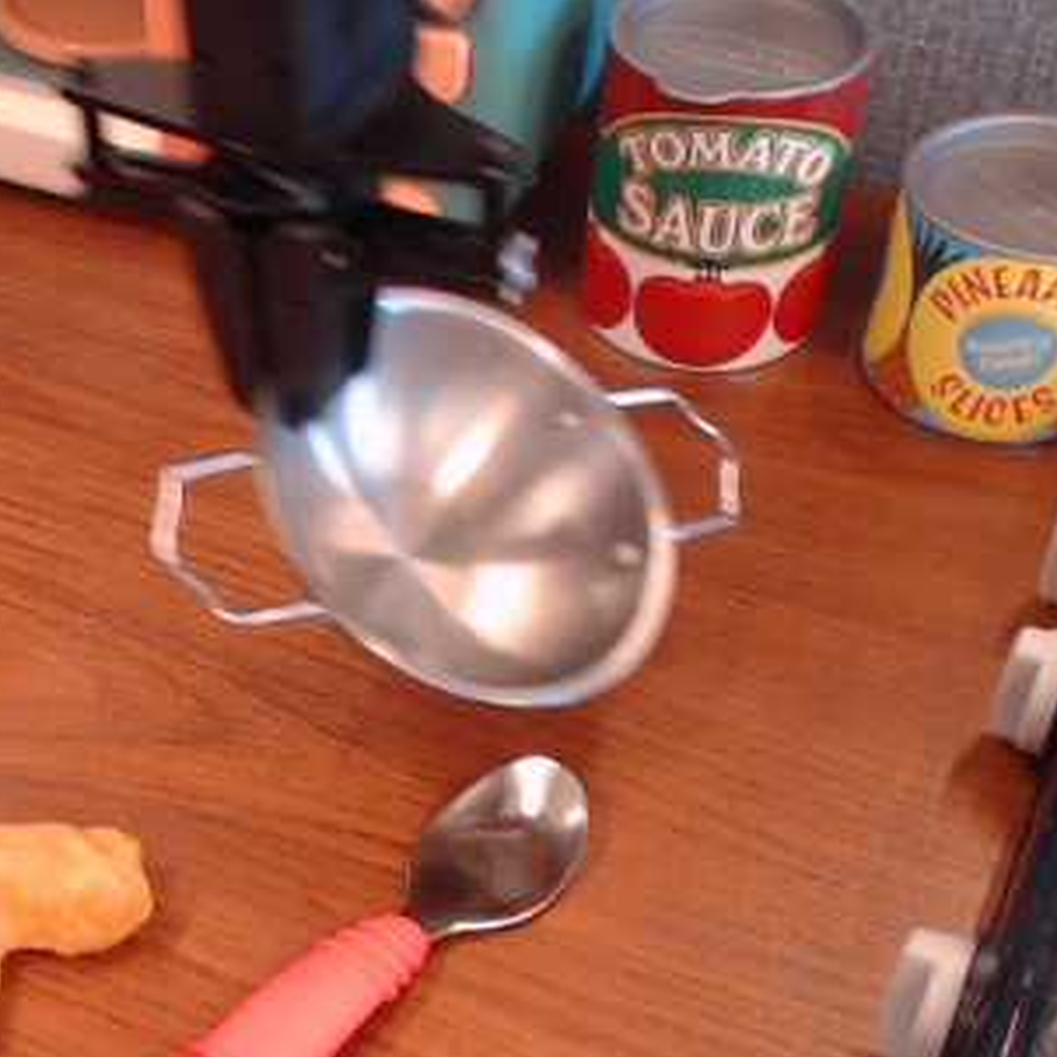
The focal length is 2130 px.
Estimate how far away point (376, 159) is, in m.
0.395
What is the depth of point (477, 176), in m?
0.389
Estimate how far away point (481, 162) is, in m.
0.388
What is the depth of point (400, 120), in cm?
40.3
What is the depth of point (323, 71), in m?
0.394
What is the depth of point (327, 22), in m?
0.390
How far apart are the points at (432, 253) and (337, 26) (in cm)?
4.5
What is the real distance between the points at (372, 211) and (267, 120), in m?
0.029
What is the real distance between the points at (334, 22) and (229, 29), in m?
0.019
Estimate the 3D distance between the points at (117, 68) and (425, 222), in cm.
7.5
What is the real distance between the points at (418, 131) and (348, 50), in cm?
2.0
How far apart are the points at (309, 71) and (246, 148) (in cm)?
2.1
